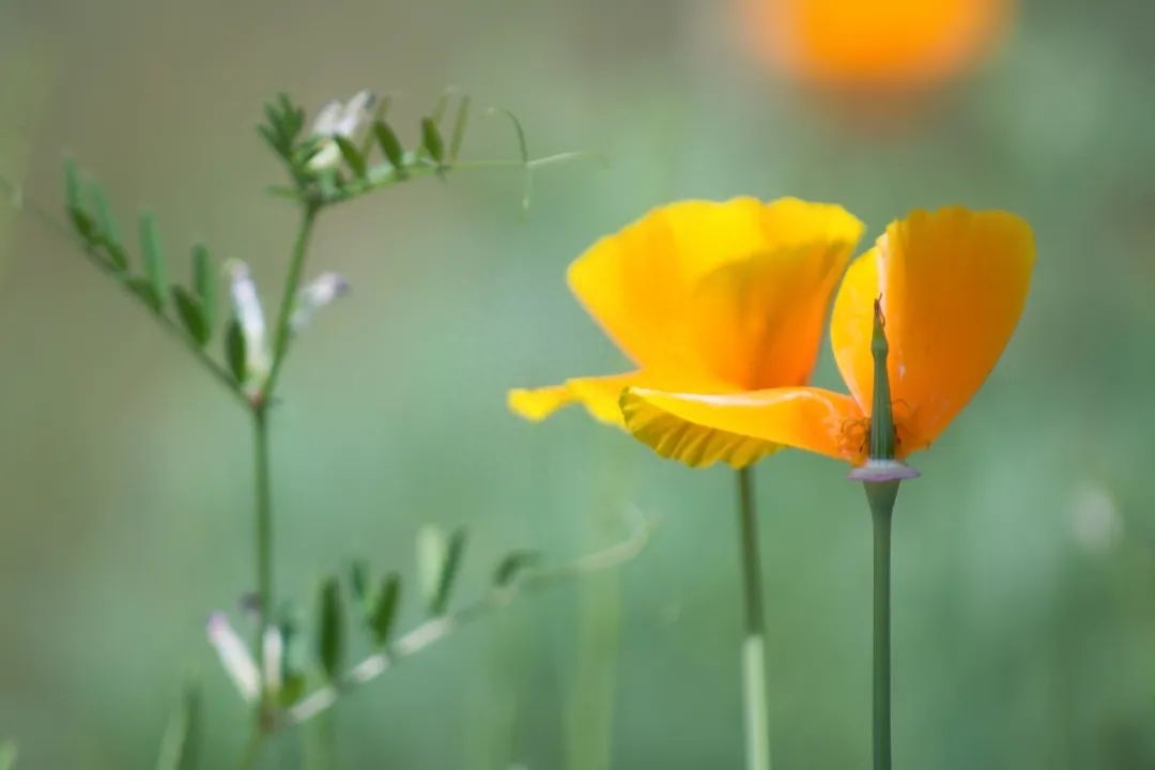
Query: How far off is the small white flower at (249, 323) from whoever took this picture? Reply in plain English.
Result: It's 27.1 cm away.
Query: Give the depth of the narrow green leaflet at (330, 629) relative to the camera. Reply in plain English.
Result: Close to 27.1 cm.
Query: From this vantage point, how far off is the green stem at (262, 541)? Reply in plain English.
Result: Roughly 25.3 cm.
Query: Distance of the thin plant stalk at (263, 459) from the lens? Reply in plain English.
Result: I'd estimate 24.8 cm.
Query: Does the gap between the lens and the orange poppy flower at (926, 342) exceed 13 cm?
Result: yep
Query: Distance of the small white flower at (249, 323) relative to the green stem at (262, 541)? Reply in plain English.
Result: They're about 3.3 cm apart.
Query: From the camera, how far is the poppy petal at (677, 264)? Reply in plain English.
Result: Its depth is about 24.1 cm.
Query: Distance of the spot at (958, 335) from the lens? Reply in plain English.
Result: It's 21.5 cm away.
